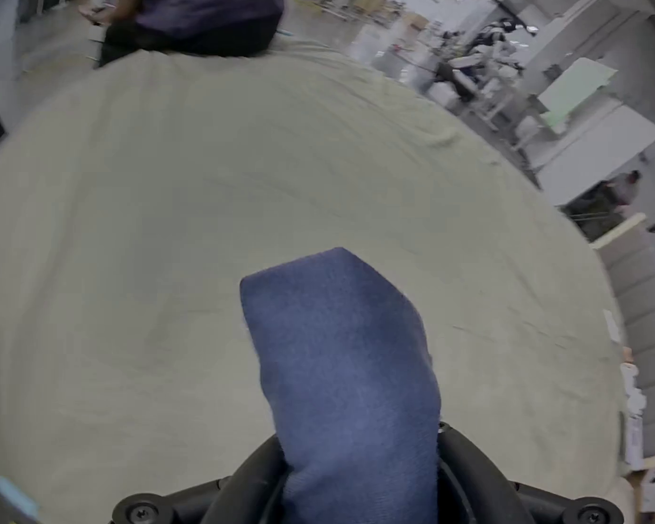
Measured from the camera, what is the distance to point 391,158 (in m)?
0.453

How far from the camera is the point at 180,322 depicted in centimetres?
20.3

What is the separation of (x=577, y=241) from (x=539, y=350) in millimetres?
878

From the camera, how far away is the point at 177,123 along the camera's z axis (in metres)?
0.322

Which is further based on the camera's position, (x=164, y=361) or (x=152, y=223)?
(x=152, y=223)

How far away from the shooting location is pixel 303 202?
32.2cm

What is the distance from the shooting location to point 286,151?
362 millimetres

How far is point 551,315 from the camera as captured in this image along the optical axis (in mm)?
425

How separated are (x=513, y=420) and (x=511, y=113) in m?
5.529

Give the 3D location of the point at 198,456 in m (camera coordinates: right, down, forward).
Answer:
(-0.103, 0.137, 0.152)

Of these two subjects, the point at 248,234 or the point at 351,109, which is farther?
the point at 351,109

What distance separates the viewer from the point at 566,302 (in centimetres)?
49.4

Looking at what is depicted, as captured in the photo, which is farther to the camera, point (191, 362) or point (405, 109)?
point (405, 109)

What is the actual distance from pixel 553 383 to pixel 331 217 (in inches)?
18.59

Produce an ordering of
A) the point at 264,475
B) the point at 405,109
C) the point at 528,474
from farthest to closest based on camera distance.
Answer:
the point at 405,109 → the point at 528,474 → the point at 264,475

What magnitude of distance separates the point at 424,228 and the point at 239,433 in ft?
1.149

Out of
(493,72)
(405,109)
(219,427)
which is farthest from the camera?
(493,72)

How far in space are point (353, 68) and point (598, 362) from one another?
1108mm

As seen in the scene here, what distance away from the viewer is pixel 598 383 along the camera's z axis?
0.400m

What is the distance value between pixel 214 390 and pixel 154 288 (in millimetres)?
102

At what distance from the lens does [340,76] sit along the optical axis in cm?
60.4

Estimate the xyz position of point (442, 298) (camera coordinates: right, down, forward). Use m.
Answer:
(0.147, 0.046, 0.322)

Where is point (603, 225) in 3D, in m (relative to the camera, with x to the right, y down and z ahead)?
(4.526, -0.818, 2.860)
